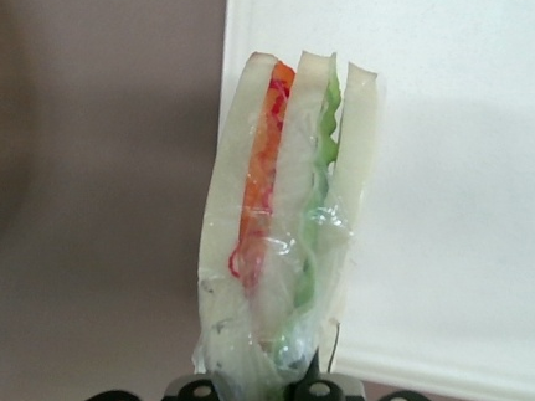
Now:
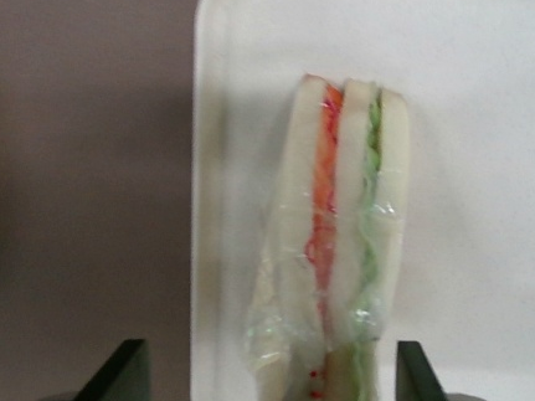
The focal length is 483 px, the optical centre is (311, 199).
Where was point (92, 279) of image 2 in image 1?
[123, 210]
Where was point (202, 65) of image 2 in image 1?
[230, 22]
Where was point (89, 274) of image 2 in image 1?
[121, 205]
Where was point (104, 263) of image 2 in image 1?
[134, 195]
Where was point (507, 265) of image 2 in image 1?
[473, 194]
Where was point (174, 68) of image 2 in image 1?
[204, 25]
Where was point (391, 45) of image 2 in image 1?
[385, 10]
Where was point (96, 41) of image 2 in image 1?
[138, 0]
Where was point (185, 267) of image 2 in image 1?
[205, 198]
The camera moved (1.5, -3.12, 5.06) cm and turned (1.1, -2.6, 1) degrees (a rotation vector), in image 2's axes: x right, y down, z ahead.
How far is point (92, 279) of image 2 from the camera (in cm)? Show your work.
Match in image 1: (123, 210)
Lens distortion: small
Corrected for the turn = (123, 210) rotated by (-1.1, 2.6, -1) degrees = (148, 222)
Disparity in y = 222 − 279 = -57 px
Pixels from centre = 222 − 199 = 23 px
Depth = (focal length × move down − pixels from centre × move ahead) / disparity = (483 × (-3.12) − 23 × 5.06) / (-57) = (-1506.96 − 116.38) / (-57) = -1623.34 / (-57) = 28.5 cm
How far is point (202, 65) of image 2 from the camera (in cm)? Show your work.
Match in image 1: (230, 22)
Lens distortion: small
Corrected for the turn = (230, 22) rotated by (-1.1, 2.6, -1) degrees = (250, 35)
Disparity in x = 250 − 202 = 48 px
Pixels from centre = 250 − 311 = -61 px
Depth = (focal length × move right − pixels from centre × move ahead) / disparity = (483 × 1.5 − (-61) × 5.06) / 48 = (724.5 − (-308.66)) / 48 = 1033.16 / 48 = 21.5 cm
